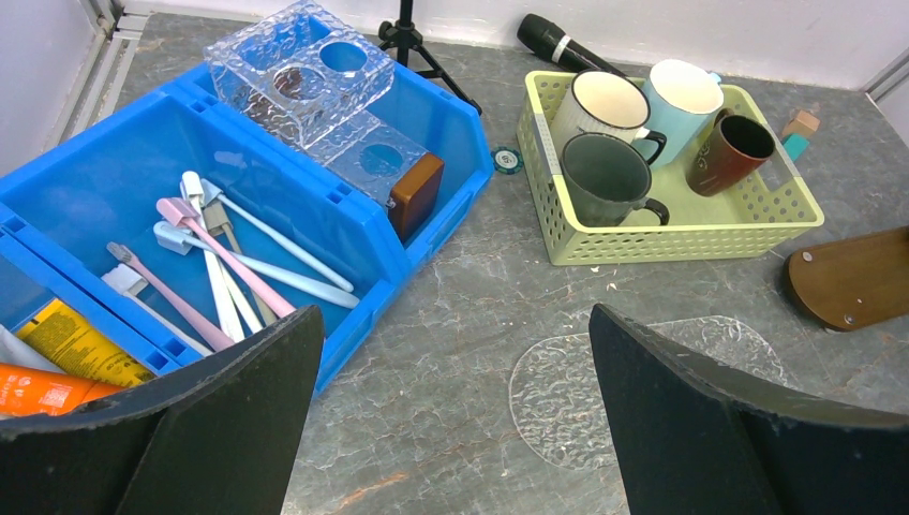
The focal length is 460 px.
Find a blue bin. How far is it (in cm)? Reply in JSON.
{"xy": [80, 195], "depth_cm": 33.9}
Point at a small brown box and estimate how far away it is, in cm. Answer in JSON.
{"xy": [415, 192], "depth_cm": 40.1}
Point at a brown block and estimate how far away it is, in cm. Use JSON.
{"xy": [803, 126], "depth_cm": 65.3}
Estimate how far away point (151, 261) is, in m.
0.398
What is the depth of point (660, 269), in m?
0.509
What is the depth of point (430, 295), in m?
0.441
